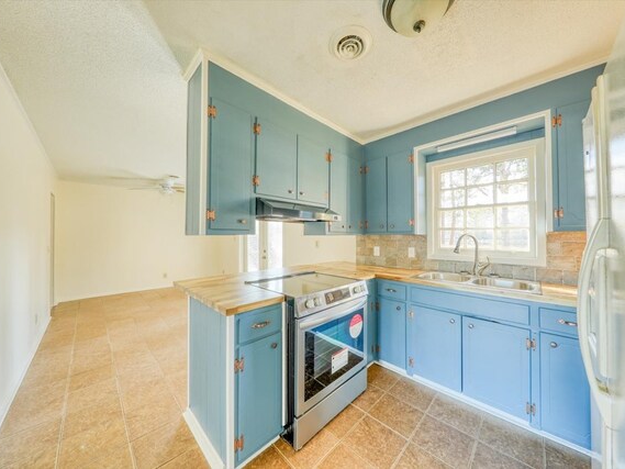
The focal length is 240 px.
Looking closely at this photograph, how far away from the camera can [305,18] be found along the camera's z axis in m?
1.30

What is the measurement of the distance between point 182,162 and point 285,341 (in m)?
3.58

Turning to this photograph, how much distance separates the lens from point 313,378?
158cm

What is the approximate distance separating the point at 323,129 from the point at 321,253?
153 cm

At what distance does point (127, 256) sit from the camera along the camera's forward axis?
5.36 meters

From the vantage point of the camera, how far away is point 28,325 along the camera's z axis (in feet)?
8.34

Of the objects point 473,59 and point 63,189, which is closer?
point 473,59

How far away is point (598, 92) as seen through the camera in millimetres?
939

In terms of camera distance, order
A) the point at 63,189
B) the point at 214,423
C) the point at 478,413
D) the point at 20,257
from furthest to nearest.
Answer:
the point at 63,189
the point at 20,257
the point at 478,413
the point at 214,423

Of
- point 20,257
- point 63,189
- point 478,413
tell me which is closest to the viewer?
point 478,413

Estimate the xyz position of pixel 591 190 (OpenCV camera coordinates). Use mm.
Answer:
(1368, -215, 1123)

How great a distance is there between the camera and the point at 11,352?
2.02 m

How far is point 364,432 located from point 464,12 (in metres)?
2.61

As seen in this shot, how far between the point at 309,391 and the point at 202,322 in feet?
2.70

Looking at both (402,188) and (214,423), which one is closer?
(214,423)

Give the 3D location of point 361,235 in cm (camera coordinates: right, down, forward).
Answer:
(67, 2, 317)

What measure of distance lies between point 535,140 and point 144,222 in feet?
22.4

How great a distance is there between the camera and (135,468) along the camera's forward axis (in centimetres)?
139

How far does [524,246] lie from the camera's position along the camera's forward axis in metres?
2.03

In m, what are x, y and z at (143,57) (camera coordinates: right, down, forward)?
(-1.16, -1.22, 1.65)

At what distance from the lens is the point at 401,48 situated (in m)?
1.50

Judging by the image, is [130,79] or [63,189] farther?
[63,189]

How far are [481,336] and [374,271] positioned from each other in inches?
40.0
